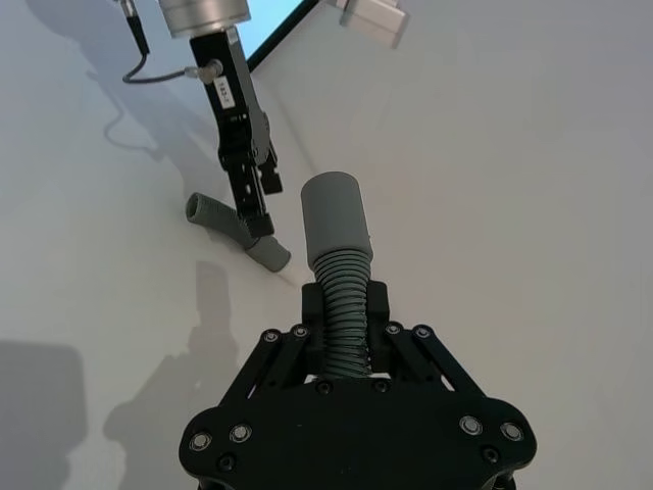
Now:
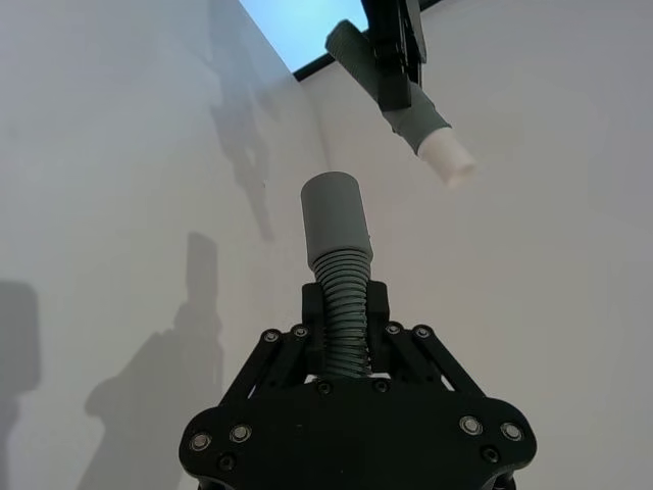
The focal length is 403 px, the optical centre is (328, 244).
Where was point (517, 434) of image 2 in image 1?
on the gripper
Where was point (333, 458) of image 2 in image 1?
on the gripper
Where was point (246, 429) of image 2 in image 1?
on the gripper
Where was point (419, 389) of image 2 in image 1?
on the gripper
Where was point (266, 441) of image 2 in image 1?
on the gripper
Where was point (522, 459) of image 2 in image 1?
on the gripper
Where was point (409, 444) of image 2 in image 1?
on the gripper
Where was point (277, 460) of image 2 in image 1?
on the gripper
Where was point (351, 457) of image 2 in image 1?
on the gripper
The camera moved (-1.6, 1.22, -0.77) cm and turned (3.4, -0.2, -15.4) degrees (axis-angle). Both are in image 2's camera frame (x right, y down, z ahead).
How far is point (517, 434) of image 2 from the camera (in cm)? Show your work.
Same point in image 1: it moves with the camera, so can't triangulate
Estimated depth ≈ 10.9 cm
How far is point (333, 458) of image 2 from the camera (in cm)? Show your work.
Same point in image 1: it moves with the camera, so can't triangulate
Estimated depth ≈ 10.5 cm
